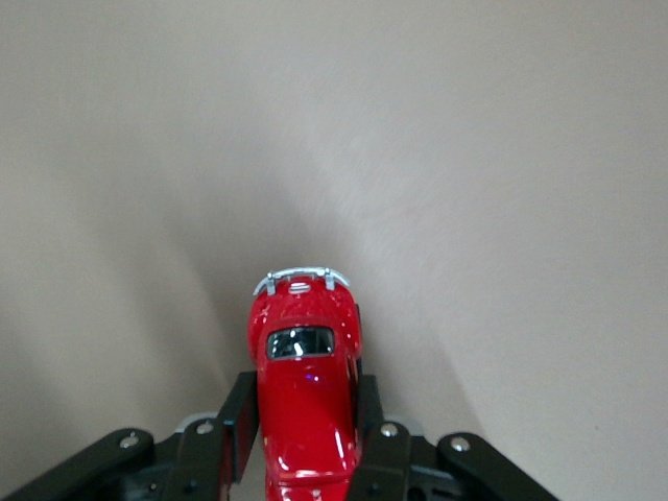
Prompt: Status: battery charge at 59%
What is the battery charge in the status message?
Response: 59%

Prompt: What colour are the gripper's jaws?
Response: Black

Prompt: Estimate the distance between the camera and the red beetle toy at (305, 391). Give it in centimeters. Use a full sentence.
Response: In this image, the depth of the red beetle toy at (305, 391) is roughly 14.2 cm.

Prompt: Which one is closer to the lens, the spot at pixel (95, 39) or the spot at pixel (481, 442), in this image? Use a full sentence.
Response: Between the spot at pixel (481, 442) and the spot at pixel (95, 39), the nearer to the camera turns out to be the spot at pixel (481, 442).

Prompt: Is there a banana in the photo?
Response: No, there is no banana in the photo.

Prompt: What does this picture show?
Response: A toy car is held between the two jaws of a gripper above a plain, pale surface.

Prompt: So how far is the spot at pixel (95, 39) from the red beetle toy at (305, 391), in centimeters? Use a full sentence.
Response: The red beetle toy at (305, 391) lies at a distance from the spot at pixel (95, 39) of about 20.2 cm.

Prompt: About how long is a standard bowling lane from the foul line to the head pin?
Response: A standard bowling lane is about 18 metres (60 feet) from the foul line to the head pin.

